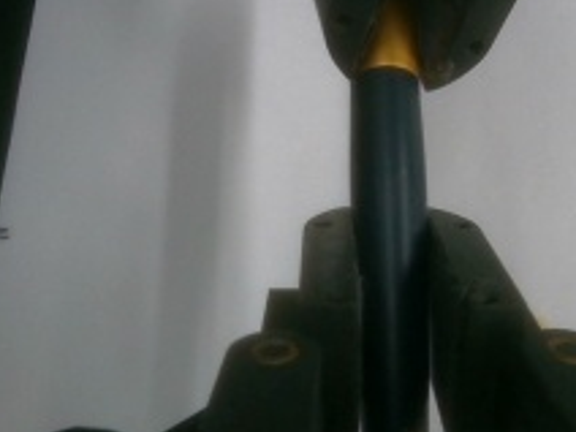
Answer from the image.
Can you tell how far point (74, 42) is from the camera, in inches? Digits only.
6.3
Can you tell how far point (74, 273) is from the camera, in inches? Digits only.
5.6
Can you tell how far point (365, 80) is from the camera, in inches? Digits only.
3.5
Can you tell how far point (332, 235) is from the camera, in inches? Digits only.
3.4
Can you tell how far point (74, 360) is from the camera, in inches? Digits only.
5.4
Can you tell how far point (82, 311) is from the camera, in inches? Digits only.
5.6
